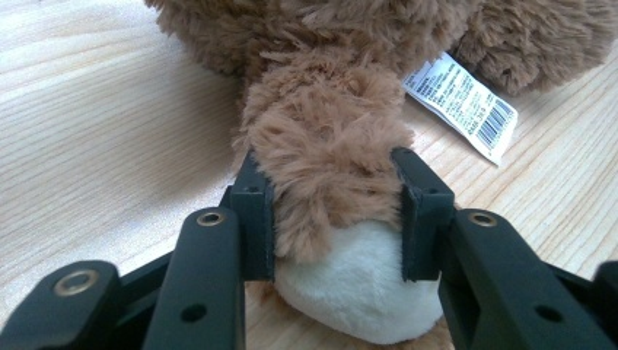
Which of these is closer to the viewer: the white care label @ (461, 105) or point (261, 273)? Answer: Point (261, 273).
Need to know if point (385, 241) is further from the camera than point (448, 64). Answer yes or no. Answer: No.
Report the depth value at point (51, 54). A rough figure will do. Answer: 0.14 m.
